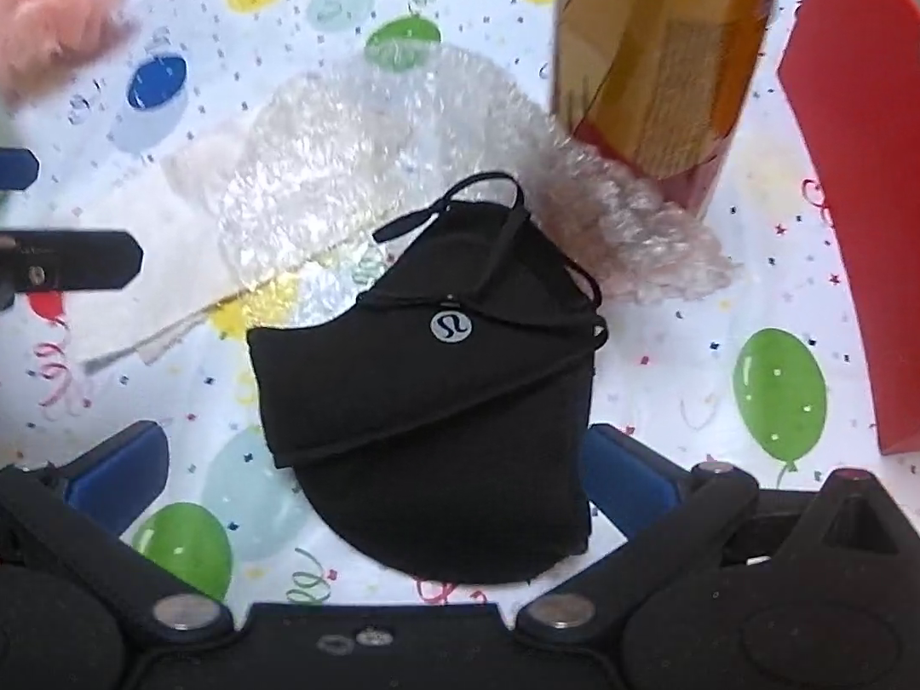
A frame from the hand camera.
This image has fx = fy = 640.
Question: Quick check: width of the black fabric mask, in mm?
Answer: 120 mm

Question: From where this photo was taken, how far away is the black fabric mask, in mm?
Answer: 185 mm

